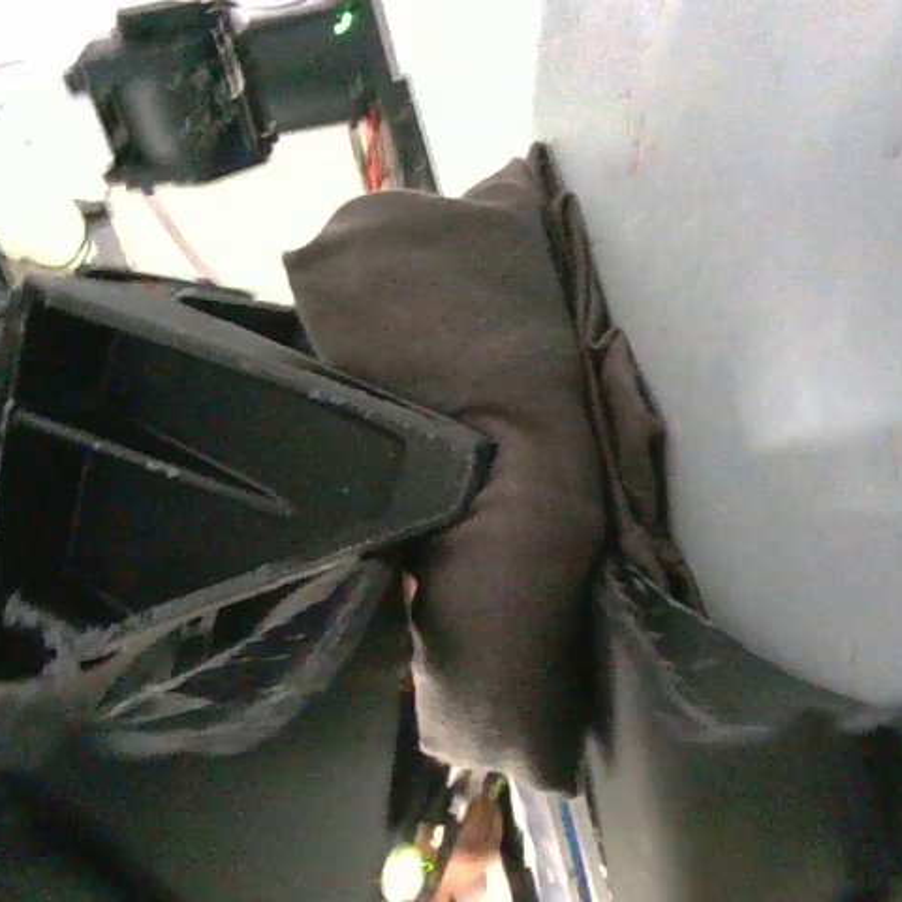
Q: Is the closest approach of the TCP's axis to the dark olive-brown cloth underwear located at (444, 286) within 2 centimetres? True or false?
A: False.
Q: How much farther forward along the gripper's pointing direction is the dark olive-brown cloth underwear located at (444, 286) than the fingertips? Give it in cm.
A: 2.5 centimetres.
